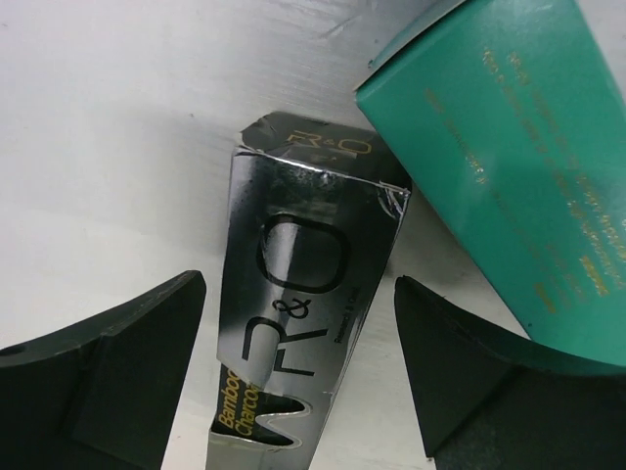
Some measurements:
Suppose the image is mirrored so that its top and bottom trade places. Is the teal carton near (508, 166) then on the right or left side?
right
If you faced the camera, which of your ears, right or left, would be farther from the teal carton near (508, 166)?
right
